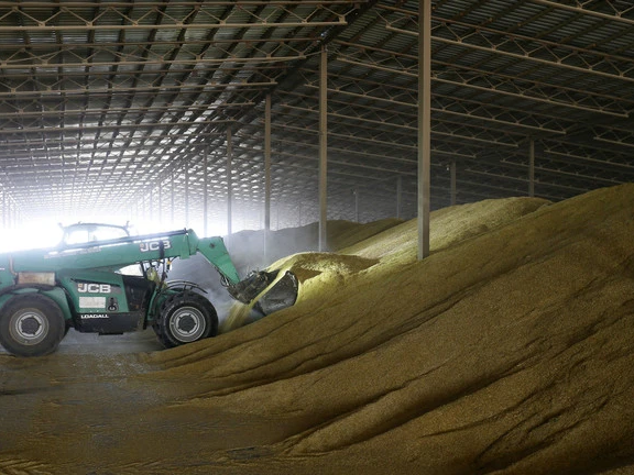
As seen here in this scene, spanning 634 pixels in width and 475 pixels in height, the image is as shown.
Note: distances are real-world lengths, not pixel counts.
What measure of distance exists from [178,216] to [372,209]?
20.0m

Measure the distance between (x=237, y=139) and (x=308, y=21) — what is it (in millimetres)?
17118

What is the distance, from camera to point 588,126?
2856cm

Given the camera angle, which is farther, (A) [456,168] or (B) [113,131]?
(A) [456,168]

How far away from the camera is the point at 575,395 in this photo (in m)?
6.12

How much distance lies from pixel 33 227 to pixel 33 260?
217 feet

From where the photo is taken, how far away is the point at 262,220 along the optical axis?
63.7 meters

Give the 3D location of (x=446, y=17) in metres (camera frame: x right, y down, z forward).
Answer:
(3.71, -6.33, 18.90)

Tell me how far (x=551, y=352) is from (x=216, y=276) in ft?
63.2

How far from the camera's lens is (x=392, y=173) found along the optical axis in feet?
140

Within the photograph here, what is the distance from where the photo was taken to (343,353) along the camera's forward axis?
9.53m

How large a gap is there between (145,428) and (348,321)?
4142 mm

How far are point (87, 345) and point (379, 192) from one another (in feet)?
119

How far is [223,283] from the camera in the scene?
14.7 metres

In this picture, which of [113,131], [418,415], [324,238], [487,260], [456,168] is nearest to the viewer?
[418,415]

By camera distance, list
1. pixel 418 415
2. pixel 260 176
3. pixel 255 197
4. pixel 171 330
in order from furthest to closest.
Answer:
pixel 255 197 > pixel 260 176 > pixel 171 330 > pixel 418 415

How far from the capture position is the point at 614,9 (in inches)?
671

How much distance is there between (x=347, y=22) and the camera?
740 inches

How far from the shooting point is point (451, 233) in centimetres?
1540

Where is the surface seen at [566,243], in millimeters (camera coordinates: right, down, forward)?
(3685, 89, 9755)

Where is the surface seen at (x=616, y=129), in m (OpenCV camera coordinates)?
(13.02, -4.71, 28.65)

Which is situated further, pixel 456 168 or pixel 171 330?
pixel 456 168
